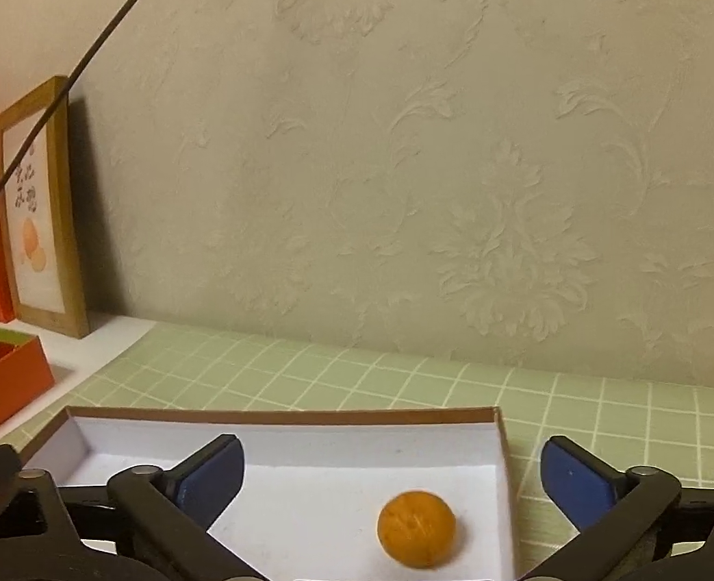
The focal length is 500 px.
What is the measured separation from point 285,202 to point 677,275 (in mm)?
353

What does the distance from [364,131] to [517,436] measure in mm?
272

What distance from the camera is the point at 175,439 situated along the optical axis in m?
0.341

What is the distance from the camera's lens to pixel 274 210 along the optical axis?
1.628ft

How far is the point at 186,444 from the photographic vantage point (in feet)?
1.116

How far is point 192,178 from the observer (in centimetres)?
53.4

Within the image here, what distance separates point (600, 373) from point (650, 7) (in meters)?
0.295

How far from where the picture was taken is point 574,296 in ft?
1.261

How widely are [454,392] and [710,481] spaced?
0.199m

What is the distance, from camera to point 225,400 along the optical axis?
41.5 cm

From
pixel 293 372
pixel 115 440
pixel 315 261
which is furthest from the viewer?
pixel 315 261

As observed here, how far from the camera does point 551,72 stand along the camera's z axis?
331 mm

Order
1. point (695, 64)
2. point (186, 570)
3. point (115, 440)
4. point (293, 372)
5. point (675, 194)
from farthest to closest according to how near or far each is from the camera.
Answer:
1. point (293, 372)
2. point (115, 440)
3. point (675, 194)
4. point (695, 64)
5. point (186, 570)

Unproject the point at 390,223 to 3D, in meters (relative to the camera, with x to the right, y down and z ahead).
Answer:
(0.029, -0.058, 0.441)

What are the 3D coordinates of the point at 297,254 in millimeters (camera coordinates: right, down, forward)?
(-59, -35, 502)

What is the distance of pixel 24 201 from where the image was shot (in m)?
0.640

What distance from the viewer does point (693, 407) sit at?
12.15 inches

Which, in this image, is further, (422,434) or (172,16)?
(172,16)

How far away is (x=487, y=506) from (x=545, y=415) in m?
0.099

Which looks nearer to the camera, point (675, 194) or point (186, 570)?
point (186, 570)

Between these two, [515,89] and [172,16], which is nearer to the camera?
[515,89]

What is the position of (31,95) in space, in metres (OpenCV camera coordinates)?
(-0.462, -0.278, 0.578)

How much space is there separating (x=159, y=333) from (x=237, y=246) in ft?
0.464
